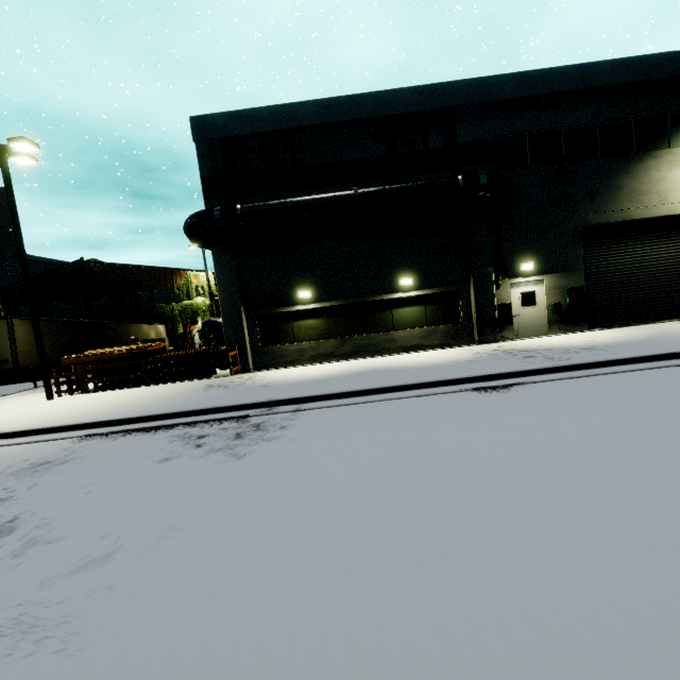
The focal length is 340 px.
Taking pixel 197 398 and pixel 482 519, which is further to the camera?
pixel 197 398

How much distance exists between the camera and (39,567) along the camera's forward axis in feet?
12.0

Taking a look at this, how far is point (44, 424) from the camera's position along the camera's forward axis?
30.2 ft

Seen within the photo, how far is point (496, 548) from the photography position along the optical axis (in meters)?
3.10

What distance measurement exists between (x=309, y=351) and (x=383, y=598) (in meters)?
12.7

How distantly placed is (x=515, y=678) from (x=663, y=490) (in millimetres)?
2906

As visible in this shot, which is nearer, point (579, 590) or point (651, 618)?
point (651, 618)

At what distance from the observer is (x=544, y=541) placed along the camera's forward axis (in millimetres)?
3125

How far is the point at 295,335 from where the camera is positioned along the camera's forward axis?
50.2 ft

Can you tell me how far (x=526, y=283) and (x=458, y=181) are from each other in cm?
540

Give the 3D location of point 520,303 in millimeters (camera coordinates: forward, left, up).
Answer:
(15031, -7962, 1621)

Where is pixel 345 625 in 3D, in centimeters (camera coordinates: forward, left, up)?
(254, -4, -213)

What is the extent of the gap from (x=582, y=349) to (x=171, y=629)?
39.4 feet

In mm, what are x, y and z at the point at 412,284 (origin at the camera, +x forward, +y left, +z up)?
(14945, -3199, 2452)

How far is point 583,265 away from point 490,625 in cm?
1655

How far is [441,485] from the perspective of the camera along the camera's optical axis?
4.28 metres

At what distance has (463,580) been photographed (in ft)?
9.18

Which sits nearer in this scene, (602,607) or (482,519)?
(602,607)

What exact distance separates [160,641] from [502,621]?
2.54 m

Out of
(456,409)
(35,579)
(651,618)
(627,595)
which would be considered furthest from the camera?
(456,409)

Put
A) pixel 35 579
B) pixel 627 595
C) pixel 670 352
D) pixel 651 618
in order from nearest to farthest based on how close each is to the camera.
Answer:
pixel 651 618, pixel 627 595, pixel 35 579, pixel 670 352

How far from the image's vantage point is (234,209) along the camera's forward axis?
13.4m

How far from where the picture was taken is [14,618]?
2.98 m
